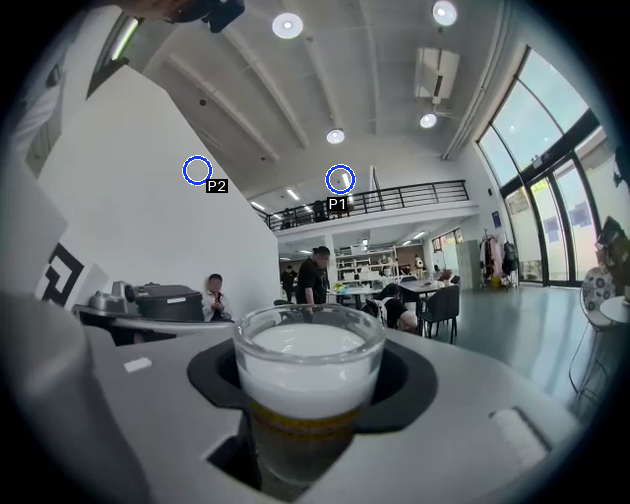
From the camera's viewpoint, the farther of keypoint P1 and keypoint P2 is keypoint P1.
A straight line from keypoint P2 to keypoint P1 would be 5.62 meters long.
